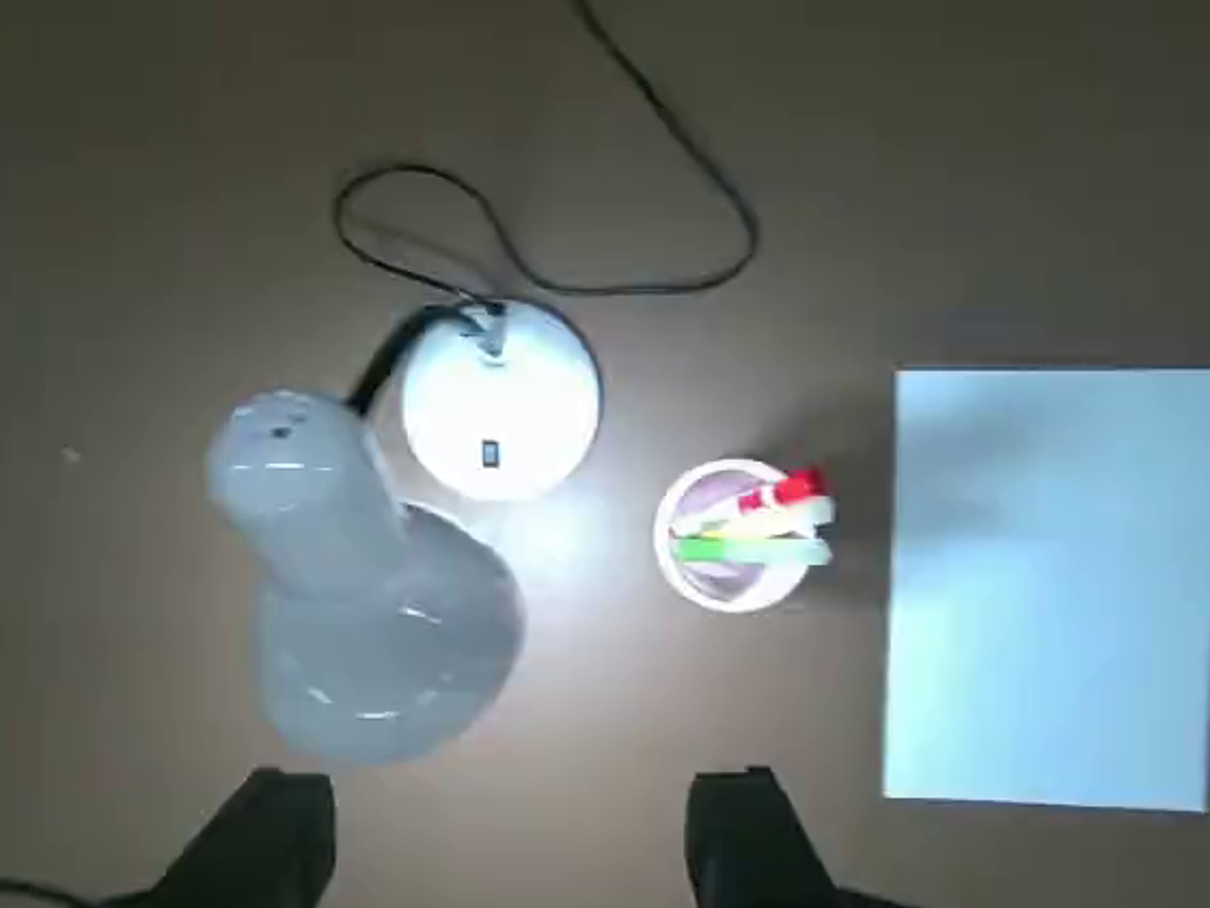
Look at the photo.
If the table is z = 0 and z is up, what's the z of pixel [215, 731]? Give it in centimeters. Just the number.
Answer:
0
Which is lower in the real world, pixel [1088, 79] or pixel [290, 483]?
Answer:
pixel [1088, 79]
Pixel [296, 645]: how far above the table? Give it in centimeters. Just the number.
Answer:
30
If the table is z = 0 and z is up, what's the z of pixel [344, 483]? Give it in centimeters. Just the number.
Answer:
33
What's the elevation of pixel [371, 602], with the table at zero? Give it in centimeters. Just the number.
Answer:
30
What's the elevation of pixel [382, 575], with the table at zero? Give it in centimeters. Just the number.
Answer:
30
